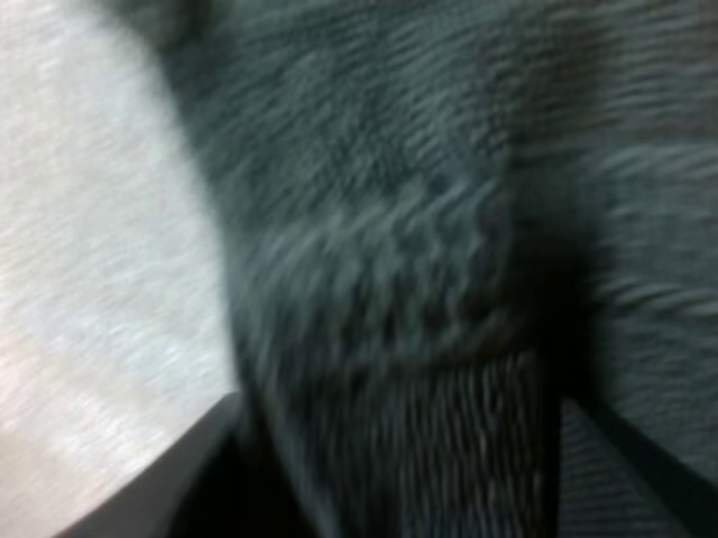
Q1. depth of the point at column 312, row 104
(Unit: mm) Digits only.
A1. 132

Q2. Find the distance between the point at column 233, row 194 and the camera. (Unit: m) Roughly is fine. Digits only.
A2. 0.14

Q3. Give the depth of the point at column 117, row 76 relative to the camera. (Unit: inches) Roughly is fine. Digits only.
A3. 7

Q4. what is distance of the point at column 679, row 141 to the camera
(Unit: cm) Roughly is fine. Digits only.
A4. 10

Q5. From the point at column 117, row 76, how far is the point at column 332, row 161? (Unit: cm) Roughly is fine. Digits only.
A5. 8

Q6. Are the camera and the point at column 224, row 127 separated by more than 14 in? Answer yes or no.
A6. no

